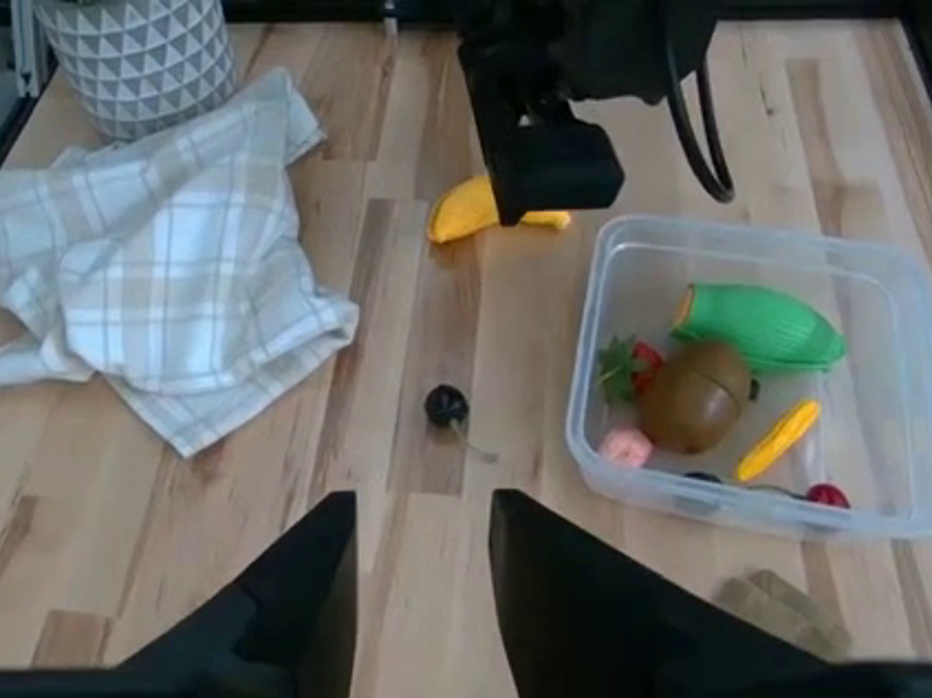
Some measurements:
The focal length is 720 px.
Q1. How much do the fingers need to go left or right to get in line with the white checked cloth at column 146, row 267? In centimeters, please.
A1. left: 14.6

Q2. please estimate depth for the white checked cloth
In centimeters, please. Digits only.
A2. 44.1

